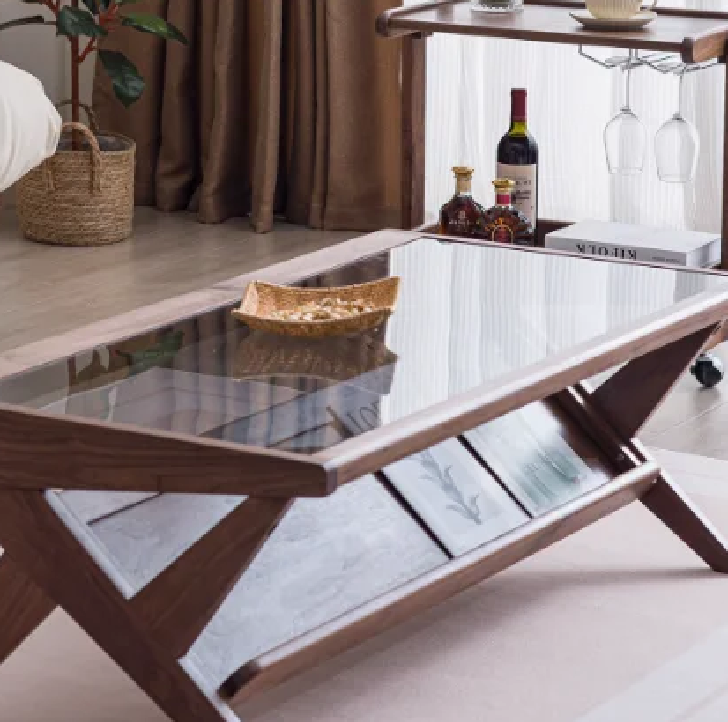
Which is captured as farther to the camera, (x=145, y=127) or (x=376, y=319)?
(x=145, y=127)

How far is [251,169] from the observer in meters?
8.00

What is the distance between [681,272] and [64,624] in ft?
3.17

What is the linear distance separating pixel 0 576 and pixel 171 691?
0.89 feet

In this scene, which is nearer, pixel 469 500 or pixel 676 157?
pixel 469 500

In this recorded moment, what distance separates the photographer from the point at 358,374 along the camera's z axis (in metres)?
3.55

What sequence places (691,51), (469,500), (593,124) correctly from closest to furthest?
(469,500)
(691,51)
(593,124)

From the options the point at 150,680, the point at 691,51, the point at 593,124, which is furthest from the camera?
the point at 593,124

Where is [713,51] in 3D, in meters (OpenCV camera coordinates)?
(0.59, -0.52, 5.36)

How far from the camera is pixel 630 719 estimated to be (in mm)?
3668

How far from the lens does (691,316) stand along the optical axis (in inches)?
157

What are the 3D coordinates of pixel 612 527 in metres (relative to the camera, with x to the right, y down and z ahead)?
(0.36, 0.24, 4.65)

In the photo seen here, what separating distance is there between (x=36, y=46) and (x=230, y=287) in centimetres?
428

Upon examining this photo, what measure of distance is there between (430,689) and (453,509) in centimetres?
26

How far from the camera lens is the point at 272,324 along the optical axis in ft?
12.3

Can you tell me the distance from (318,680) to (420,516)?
24 centimetres

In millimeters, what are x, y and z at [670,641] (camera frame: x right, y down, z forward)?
(385, 353, 4014)

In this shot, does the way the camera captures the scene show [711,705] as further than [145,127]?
No

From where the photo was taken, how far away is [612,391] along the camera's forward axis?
14.4 ft

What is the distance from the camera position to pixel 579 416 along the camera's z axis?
4.37 metres

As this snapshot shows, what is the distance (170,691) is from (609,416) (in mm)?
1234

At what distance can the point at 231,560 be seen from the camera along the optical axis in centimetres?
319

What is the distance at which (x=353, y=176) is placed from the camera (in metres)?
7.63
